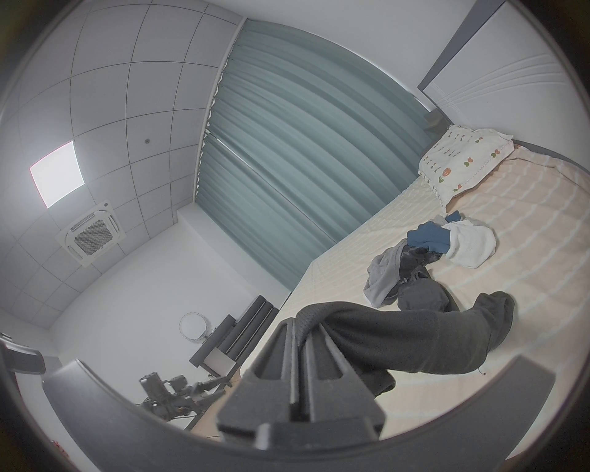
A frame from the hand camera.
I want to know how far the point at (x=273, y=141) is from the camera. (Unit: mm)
Estimated at 1676 millimetres.
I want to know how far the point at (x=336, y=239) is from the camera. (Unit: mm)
Estimated at 1999 millimetres.
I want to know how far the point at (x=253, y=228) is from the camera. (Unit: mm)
Estimated at 2653 millimetres.
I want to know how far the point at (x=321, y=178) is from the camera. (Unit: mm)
Estimated at 1678 millimetres.
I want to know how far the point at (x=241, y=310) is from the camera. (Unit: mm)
Estimated at 2822 millimetres.
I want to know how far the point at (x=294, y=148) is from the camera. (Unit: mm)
Estimated at 1618 millimetres.
